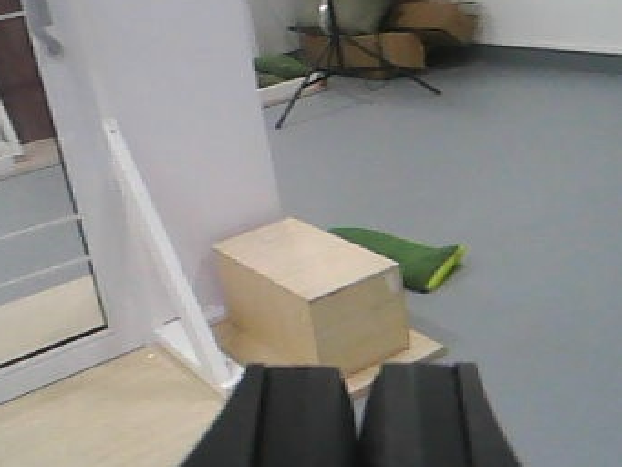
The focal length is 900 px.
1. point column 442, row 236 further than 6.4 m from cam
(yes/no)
No
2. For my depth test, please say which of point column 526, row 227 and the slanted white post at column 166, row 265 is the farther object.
point column 526, row 227
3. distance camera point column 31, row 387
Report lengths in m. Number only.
2.08
